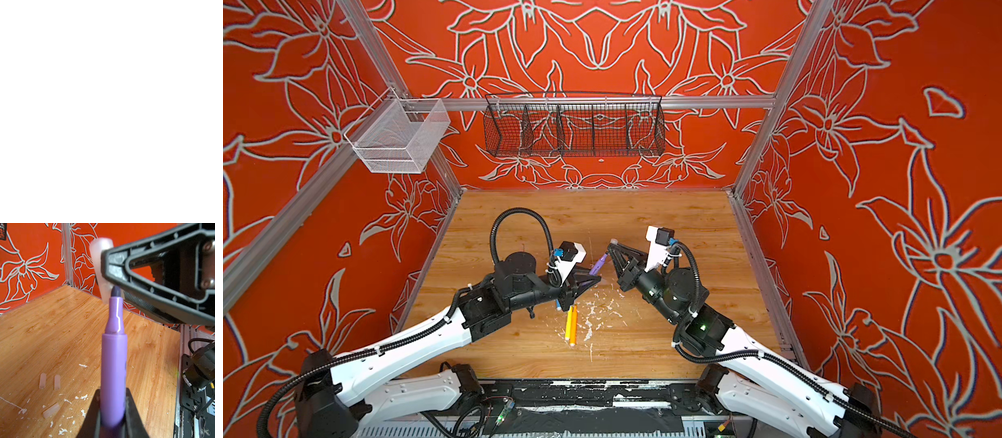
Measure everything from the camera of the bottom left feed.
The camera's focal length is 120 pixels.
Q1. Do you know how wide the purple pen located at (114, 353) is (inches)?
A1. I'd estimate 0.5 in.

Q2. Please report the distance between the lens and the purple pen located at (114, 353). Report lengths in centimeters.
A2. Somewhere near 6.3 cm.

